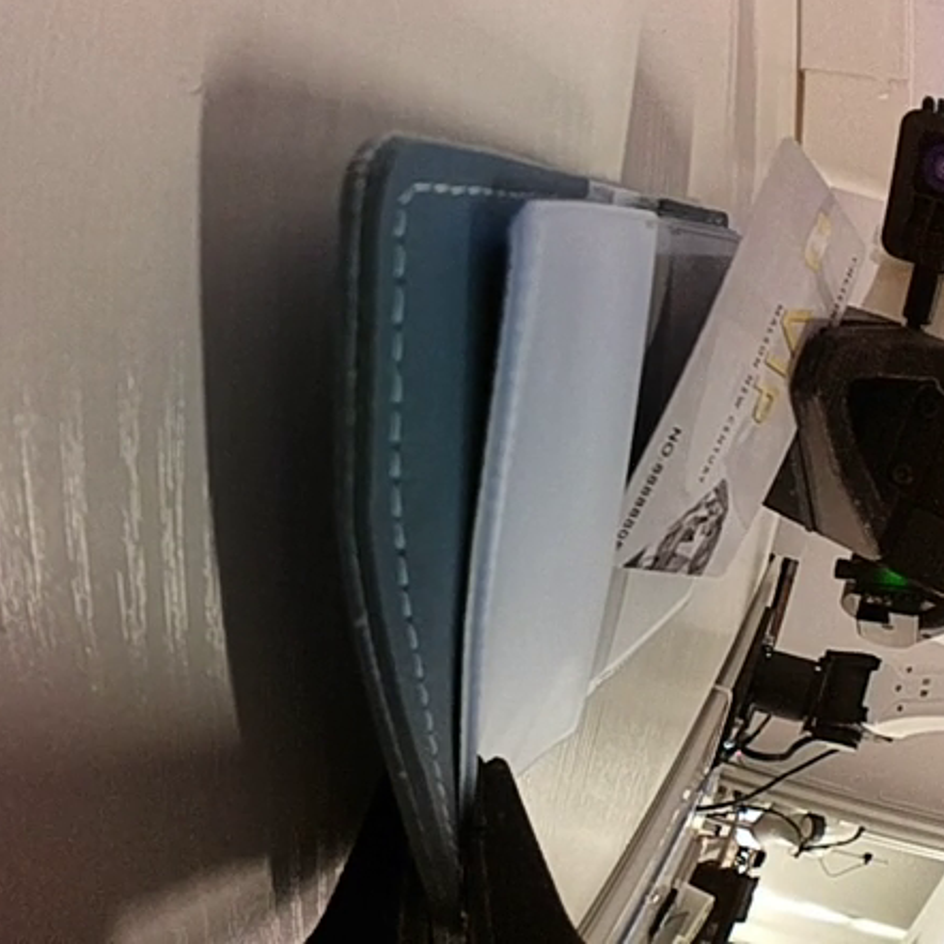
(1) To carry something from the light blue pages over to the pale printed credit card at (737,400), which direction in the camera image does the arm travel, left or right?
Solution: right
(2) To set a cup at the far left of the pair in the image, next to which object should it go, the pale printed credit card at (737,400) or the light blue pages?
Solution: the light blue pages
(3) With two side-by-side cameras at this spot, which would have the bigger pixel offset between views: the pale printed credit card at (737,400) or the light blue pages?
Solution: the light blue pages
